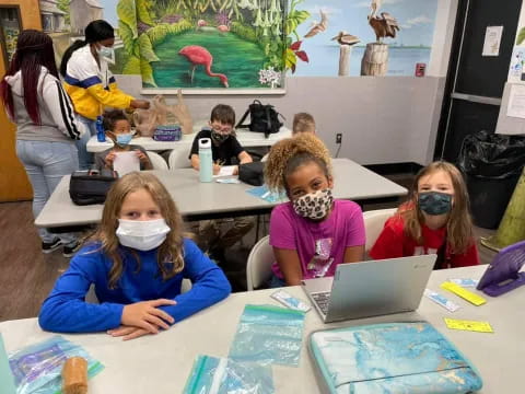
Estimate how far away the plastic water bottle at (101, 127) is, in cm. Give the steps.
Edges: (98, 116), (102, 142)
Real size ≈ 19.9 cm
Apparent size = √((102 − 98)² + (142 − 116)²) = 26 px
Focal length ≈ 400 px
Depth = focal length × real size ÷ apparent size = 400 × 19.9 ÷ 26 = 306.2 cm
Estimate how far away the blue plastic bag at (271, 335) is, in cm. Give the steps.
Edges: (233, 339), (303, 339)
Real size ≈ 17.8 cm
Apparent size = 303 − 233 = 70 px
Depth = focal length × real size ÷ apparent size = 400 × 17.8 ÷ 70 = 101.7 cm
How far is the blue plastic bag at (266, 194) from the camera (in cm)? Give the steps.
Edges: (251, 187), (284, 201)
Real size ≈ 18.7 cm
Apparent size = √((284 − 251)² + (201 − 187)²) = 36 px
Depth = focal length × real size ÷ apparent size = 400 × 18.7 ÷ 36 = 207.8 cm
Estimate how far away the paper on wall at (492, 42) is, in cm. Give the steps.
Edges: (495, 26), (490, 56)
Real size ≈ 29.8 cm
Apparent size = √((495 − 490)² + (56 − 26)²) = 30 px
Depth = focal length × real size ÷ apparent size = 400 × 29.8 ÷ 30 = 397.3 cm
